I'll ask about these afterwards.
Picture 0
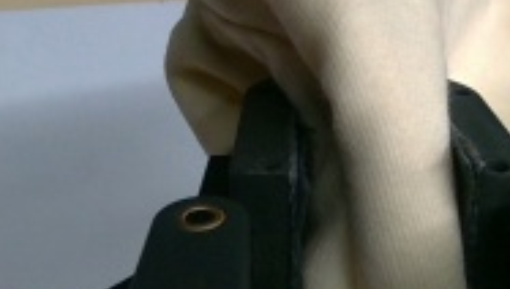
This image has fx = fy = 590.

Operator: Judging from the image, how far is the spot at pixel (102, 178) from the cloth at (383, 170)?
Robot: 26.8 cm
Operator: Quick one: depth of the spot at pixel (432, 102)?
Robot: 8.4 cm
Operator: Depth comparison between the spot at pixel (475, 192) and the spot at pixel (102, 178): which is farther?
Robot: the spot at pixel (102, 178)
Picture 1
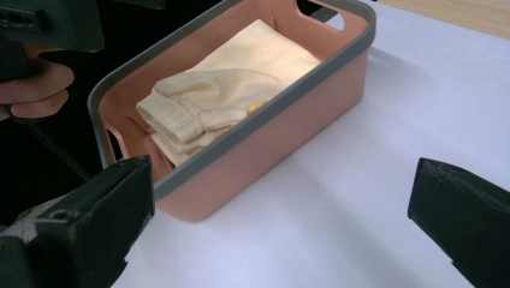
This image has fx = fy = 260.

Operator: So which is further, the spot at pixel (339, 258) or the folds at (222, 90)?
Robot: the folds at (222, 90)
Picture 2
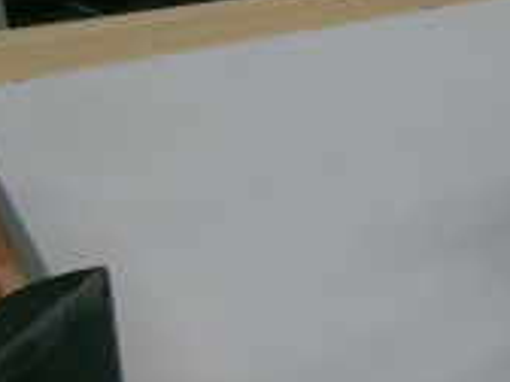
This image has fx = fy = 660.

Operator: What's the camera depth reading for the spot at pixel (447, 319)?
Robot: 28.9 cm
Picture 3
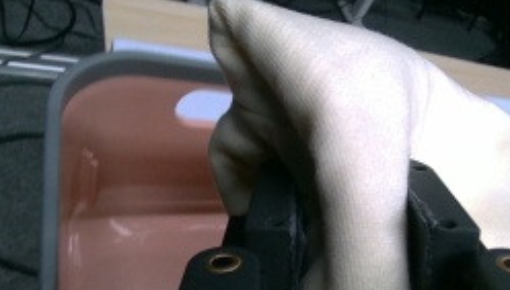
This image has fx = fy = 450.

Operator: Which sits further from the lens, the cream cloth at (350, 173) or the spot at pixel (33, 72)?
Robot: the spot at pixel (33, 72)
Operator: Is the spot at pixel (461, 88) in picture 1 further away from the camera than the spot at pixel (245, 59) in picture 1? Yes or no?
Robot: no
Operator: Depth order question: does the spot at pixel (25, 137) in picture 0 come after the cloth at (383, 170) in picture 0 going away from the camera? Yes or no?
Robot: yes
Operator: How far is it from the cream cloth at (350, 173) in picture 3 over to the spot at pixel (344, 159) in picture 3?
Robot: 0.3 cm
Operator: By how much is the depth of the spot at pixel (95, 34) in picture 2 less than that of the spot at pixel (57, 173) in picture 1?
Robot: 56.6 cm
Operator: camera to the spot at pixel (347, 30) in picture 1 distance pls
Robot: 26.6 cm
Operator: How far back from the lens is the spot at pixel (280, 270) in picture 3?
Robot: 7.7 cm
